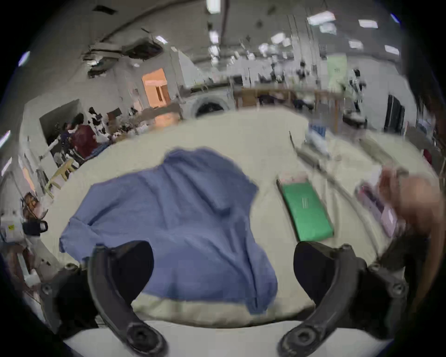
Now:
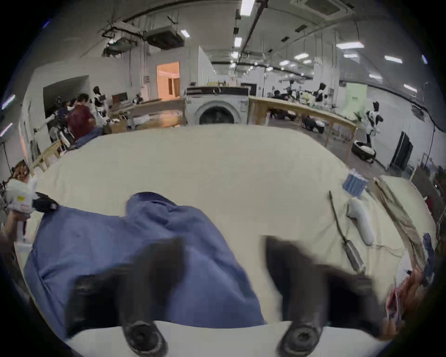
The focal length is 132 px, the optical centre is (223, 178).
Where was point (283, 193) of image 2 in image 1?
[256, 137]
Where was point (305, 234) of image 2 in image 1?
[269, 150]
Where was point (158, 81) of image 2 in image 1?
[147, 91]
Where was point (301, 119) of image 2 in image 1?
[290, 101]
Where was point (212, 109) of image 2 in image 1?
[204, 106]
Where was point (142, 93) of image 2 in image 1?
[134, 105]
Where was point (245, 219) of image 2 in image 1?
[233, 149]
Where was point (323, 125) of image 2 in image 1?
[312, 101]
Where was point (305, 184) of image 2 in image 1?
[273, 132]
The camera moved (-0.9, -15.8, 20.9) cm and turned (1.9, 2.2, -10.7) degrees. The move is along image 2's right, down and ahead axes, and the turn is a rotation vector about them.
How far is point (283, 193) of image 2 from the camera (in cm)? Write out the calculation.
In image 1: (256, 137)
Lens distortion: too large to triangulate
Depth by eye ≈ 30.5 cm
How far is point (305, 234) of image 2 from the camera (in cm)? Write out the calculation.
In image 1: (269, 150)
Lens distortion: too large to triangulate
Depth by eye ≈ 21.0 cm
